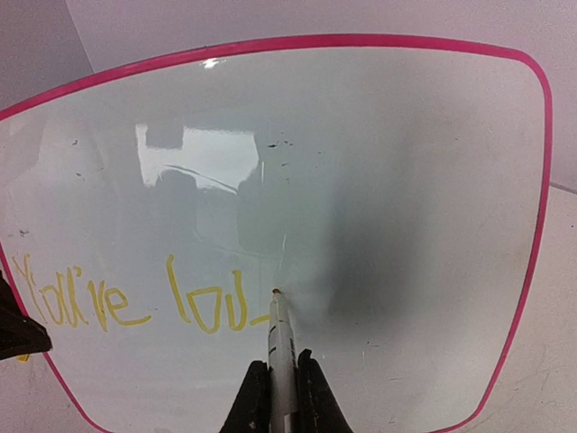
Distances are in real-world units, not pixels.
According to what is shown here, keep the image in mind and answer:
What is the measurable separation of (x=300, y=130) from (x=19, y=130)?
165mm

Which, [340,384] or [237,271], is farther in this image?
[340,384]

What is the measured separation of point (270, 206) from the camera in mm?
145

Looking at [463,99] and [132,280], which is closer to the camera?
[463,99]

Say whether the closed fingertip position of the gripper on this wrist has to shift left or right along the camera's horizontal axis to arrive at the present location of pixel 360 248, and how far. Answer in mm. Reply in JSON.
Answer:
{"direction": "right", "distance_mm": 36}

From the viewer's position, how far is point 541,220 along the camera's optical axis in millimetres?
141

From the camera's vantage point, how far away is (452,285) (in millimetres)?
155

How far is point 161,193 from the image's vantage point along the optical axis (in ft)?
0.47

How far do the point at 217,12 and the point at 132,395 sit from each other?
0.49m

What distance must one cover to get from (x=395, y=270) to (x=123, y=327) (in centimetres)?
16.6

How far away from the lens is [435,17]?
25.8 centimetres

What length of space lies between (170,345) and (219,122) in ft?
0.44

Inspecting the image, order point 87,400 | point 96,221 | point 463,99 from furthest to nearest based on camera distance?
point 87,400
point 96,221
point 463,99

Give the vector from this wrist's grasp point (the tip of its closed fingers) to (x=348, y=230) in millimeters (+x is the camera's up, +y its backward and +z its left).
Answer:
(45, -53, -29)

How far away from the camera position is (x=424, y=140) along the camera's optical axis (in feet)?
0.43

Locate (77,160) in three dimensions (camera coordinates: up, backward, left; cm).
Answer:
(3.0, -14.0, 10.9)

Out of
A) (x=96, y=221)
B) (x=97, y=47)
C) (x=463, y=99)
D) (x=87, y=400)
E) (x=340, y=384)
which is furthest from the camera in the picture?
(x=97, y=47)

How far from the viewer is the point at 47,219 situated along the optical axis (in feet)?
0.49

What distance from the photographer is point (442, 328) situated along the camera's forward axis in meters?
0.16

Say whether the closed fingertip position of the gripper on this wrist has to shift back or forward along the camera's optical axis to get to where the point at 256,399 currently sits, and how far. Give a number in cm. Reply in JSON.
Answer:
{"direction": "back", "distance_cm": 2.6}

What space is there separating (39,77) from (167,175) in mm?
667

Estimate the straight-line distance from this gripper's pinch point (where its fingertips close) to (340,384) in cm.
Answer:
10.8

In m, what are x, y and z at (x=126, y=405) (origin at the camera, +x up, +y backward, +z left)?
(-0.152, -0.196, 0.125)

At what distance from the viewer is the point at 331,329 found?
0.540ft

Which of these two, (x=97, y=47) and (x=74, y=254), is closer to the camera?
(x=74, y=254)

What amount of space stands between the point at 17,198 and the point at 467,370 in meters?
0.33

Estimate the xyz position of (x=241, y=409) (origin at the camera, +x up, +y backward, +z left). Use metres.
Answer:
(-0.046, -0.063, 0.010)
